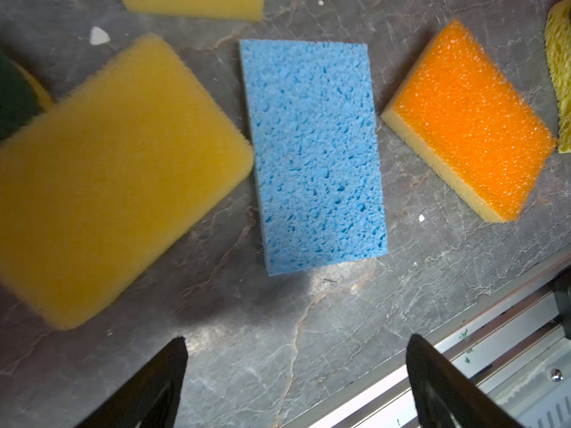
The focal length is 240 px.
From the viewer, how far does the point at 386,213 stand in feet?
0.534

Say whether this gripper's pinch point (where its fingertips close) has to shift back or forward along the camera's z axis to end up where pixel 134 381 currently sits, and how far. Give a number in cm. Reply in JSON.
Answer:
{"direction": "back", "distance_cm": 2.2}

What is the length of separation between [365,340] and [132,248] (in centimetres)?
14.9

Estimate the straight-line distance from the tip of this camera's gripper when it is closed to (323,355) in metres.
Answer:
0.074

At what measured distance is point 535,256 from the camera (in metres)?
0.189

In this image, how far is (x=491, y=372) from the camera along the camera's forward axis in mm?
183

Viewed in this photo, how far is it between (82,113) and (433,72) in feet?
0.609

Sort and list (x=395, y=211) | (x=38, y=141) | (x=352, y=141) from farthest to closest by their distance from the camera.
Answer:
(x=395, y=211) → (x=352, y=141) → (x=38, y=141)

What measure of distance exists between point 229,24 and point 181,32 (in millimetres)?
27

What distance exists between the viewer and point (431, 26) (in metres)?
0.165

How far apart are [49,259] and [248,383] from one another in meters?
0.117

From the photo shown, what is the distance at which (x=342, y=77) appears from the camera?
0.140 meters

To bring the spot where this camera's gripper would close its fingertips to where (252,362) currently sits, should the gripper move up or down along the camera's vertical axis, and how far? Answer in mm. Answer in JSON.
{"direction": "down", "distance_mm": 34}

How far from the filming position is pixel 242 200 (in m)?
0.145

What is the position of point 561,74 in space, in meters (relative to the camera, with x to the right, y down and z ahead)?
(0.219, -0.104, 0.180)

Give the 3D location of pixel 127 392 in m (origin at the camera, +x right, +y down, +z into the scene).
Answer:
(-0.044, 0.047, 0.070)

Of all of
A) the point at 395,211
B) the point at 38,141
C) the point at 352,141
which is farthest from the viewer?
the point at 395,211

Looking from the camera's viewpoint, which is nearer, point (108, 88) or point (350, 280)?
point (108, 88)

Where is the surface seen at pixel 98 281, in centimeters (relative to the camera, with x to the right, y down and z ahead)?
(-8.1, 2.7, 10.8)

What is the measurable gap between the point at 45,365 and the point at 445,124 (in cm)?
25.5

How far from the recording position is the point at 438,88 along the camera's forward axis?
0.474 feet

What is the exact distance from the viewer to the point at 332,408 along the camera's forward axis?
0.159 m

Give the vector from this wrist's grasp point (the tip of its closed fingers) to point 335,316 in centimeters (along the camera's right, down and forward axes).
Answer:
(2.8, 1.3, 6.2)

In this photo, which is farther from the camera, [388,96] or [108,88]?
[388,96]

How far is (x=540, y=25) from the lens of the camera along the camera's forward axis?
0.600ft

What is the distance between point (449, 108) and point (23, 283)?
0.232 m

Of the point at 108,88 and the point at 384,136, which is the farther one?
the point at 384,136
